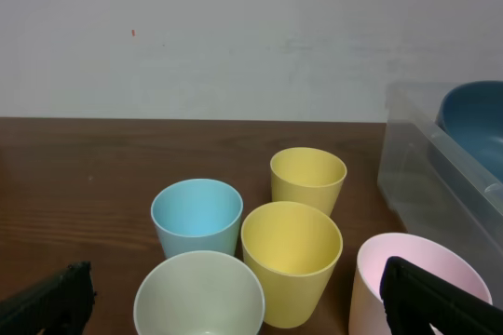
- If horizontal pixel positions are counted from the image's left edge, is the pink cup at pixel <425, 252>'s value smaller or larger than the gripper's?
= larger
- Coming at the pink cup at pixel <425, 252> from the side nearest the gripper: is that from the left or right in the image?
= left
